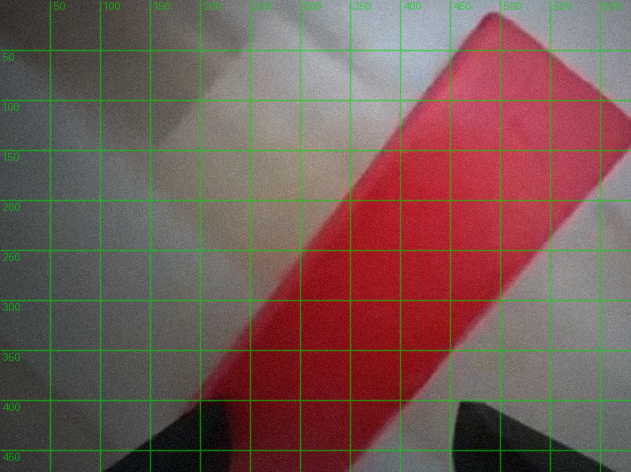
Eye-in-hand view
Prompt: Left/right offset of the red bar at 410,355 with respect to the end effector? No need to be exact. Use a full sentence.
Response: Laterally, the red bar at 410,355 lies away from the gripper tips by 0.01 metres right.

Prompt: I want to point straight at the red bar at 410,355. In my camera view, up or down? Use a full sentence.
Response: In the camera picture, the jaws need to travel toward the red bar at 410,355 by going up.

